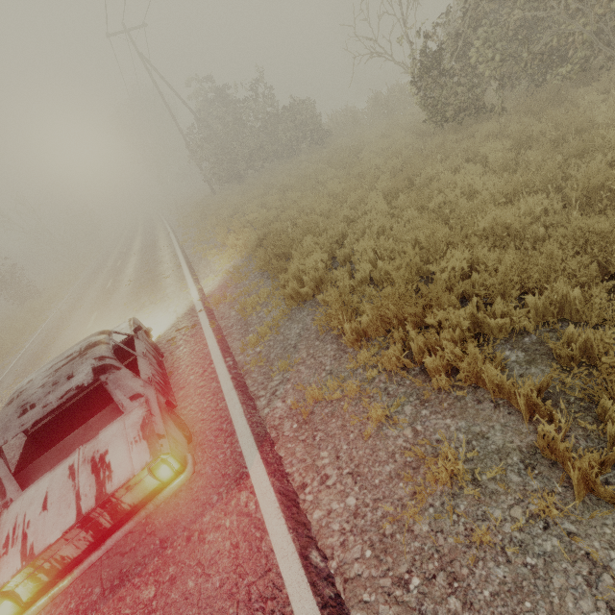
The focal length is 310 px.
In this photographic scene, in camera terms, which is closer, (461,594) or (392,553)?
(461,594)

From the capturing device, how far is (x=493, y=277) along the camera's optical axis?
3779mm

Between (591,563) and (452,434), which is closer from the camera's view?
(591,563)

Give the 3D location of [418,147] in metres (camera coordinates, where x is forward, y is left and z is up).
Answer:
(10.35, -3.74, 5.39)

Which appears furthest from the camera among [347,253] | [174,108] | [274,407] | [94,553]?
[174,108]

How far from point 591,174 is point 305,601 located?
571 centimetres

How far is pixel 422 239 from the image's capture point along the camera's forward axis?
15.5ft

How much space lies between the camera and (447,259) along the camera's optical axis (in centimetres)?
424

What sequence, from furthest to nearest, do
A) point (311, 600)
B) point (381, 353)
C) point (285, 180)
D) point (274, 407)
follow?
point (285, 180) → point (274, 407) → point (381, 353) → point (311, 600)

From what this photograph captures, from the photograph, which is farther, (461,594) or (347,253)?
(347,253)

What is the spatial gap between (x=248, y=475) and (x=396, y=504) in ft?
4.98

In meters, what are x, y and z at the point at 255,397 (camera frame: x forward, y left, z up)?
(4.31, 0.73, -1.26)

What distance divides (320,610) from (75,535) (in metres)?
2.02

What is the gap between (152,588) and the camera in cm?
269

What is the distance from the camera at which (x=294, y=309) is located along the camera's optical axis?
5.82 m

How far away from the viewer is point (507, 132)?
7.63 m

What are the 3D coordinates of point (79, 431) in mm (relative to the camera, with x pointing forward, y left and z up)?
(3373, 2503, -1365)

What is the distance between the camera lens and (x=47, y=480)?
9.62ft

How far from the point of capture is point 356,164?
1062cm

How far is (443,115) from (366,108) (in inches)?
518

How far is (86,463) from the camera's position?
2.89m

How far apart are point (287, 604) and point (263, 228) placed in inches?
375
